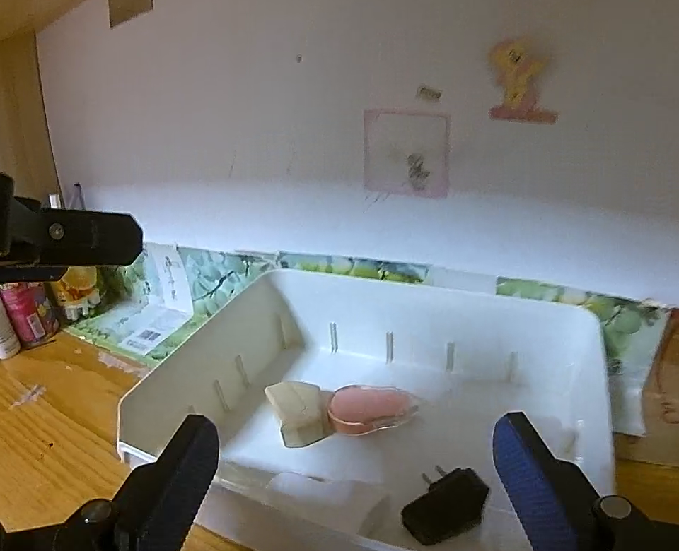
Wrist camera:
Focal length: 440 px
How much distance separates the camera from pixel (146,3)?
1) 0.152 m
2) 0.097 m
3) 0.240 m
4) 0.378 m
4)
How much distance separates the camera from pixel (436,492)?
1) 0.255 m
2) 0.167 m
1)
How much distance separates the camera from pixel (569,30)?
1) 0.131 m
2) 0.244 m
2)
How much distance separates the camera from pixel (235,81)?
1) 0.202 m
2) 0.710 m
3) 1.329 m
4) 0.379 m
4)
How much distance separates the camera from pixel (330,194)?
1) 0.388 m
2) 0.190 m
1)
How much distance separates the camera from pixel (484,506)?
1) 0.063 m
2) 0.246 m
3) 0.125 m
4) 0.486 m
2)
